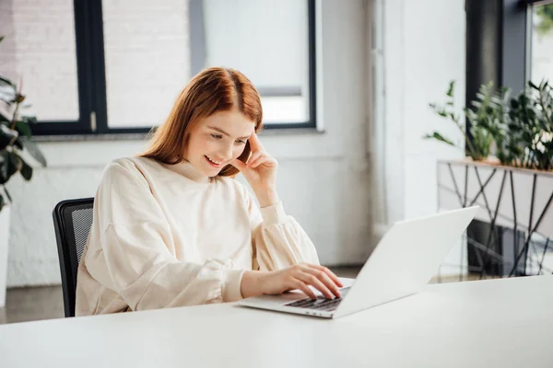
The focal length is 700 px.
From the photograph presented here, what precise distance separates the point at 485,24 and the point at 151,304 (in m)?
3.13

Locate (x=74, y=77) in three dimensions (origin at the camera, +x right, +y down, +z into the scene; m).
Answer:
(-1.25, -0.66, 4.35)

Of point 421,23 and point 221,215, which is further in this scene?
point 421,23

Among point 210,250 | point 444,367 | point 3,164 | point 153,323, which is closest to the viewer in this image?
point 444,367

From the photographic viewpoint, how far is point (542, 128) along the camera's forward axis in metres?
2.89

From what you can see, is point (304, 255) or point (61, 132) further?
point (61, 132)

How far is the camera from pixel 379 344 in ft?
3.51

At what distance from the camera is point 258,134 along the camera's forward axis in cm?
446

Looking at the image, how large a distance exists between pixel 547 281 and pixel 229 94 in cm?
82

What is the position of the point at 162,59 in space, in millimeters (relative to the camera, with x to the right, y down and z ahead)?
(-719, -789, 4449)

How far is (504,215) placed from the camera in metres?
3.12

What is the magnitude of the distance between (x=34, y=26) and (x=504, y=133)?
9.15 feet

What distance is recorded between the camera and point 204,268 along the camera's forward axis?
1411mm

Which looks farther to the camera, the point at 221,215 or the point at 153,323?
the point at 221,215

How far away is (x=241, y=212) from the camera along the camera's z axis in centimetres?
178

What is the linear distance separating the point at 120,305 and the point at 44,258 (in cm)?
301

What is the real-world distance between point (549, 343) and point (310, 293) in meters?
0.42

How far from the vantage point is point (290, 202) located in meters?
4.62

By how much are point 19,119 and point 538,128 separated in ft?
9.22

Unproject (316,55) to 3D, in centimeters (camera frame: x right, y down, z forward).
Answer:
(26, -85, 464)

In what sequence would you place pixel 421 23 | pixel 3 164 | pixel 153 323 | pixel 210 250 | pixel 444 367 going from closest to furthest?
1. pixel 444 367
2. pixel 153 323
3. pixel 210 250
4. pixel 3 164
5. pixel 421 23

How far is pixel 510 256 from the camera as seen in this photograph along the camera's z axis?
396 cm

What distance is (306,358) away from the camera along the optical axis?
3.28 feet
